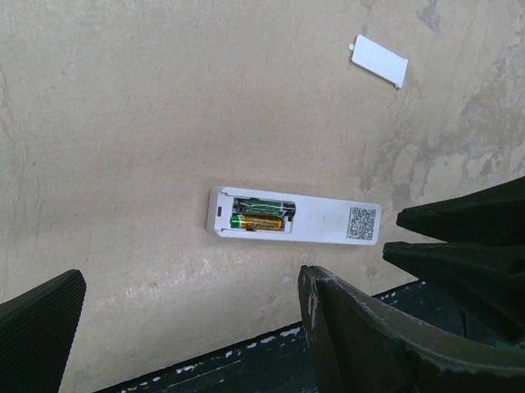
Distance from the fingertips to the QR label: 21.1 centimeters.
The gold-and-green battery at (249,222) lies at roughly 27.7 centimeters from the camera.
Measured sideways from the fingers, the position of the gold-and-green battery at (249,222) is 3.1 centimeters to the right.
